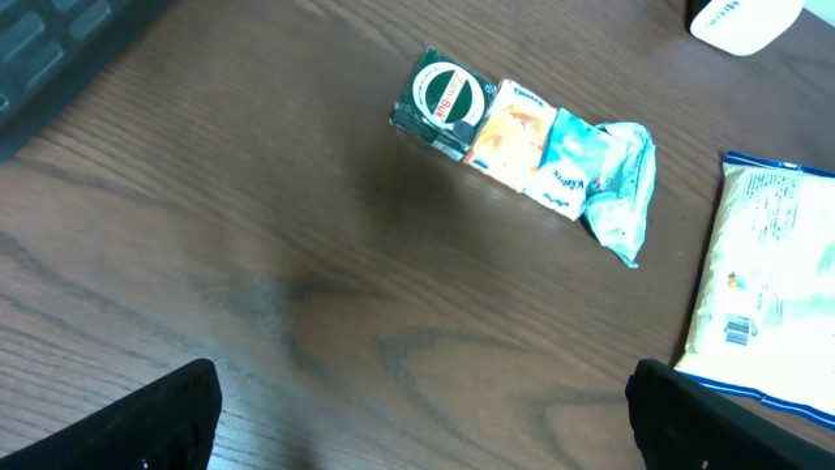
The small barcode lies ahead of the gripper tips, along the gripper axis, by 207 mm.
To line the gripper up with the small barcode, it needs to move 262 mm right.
